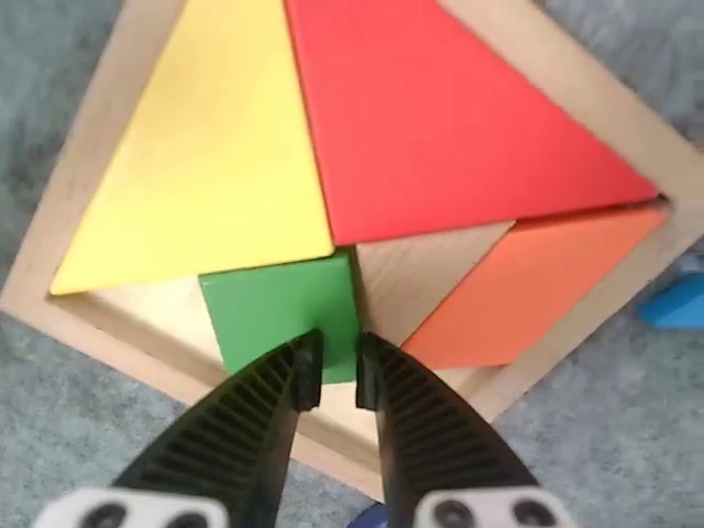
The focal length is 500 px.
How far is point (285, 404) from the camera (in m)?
0.099
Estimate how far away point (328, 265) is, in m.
0.110
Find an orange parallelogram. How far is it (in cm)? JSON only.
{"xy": [529, 286], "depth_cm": 11.1}
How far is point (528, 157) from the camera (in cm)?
9.7
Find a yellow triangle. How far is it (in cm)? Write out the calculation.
Location: (209, 177)
Opposite edges: (159, 58), (192, 275)
Span in pixels = √((192 − 159)² + (275 − 58)²) = 219 px
Actual span ≈ 4.6 cm
Distance from the camera = focal length × actual span / span in pixels = 500 × 4.6 / 219 = 10.5 cm
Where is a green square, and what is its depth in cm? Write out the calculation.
Location: (279, 314)
Opposite edges: (217, 339), (357, 313)
Span in pixels = √((357 − 217)² + (339 − 313)²) = 142 px
Actual span ≈ 3.5 cm
Distance from the camera = focal length × actual span / span in pixels = 500 × 3.5 / 142 = 12.3 cm
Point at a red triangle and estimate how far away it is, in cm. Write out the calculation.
Location: (440, 122)
Opposite edges: (460, 24), (490, 222)
Span in pixels = √((490 − 460)² + (222 − 24)²) = 200 px
Actual span ≈ 3.8 cm
Distance from the camera = focal length × actual span / span in pixels = 500 × 3.8 / 200 = 9.5 cm
